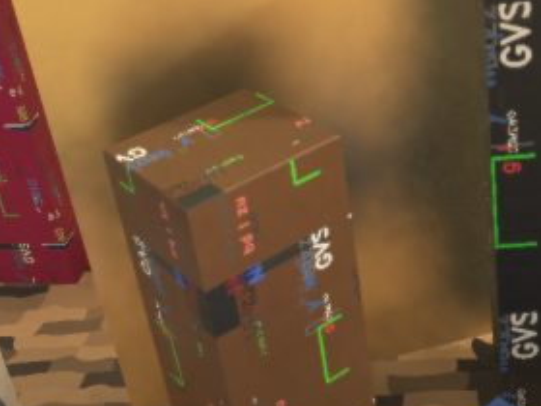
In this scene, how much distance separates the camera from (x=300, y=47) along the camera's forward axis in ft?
1.545

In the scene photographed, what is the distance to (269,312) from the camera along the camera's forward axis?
427 mm

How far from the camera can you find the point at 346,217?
0.433 m

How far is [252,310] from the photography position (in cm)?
42.1

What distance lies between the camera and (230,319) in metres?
0.416
